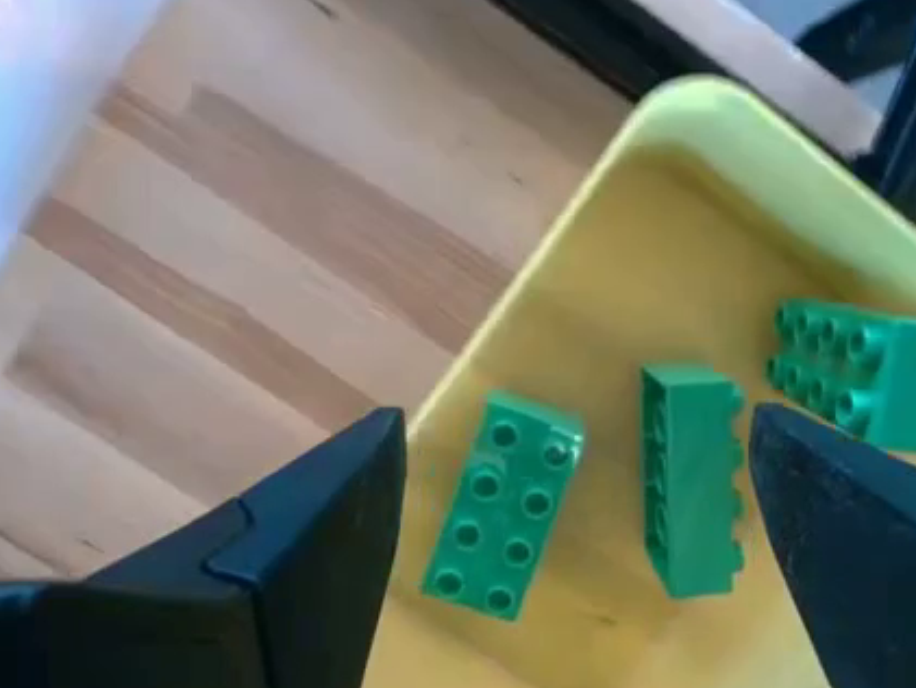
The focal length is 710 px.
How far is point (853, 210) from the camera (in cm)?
17.0
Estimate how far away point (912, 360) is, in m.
0.17
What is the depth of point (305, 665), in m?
0.07
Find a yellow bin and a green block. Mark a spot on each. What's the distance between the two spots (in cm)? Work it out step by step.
Yellow bin: pixel (719, 223), depth ≈ 22.6 cm
Green block: pixel (527, 451), depth ≈ 21.0 cm
Difference in the image plane ≈ 9.3 cm
Depth difference = 22.6 - 21.0 = 1.6 cm
Total distance = √(difference in the image plane² + depth difference²) = √(9.3² + 1.6²) = 9.4 cm
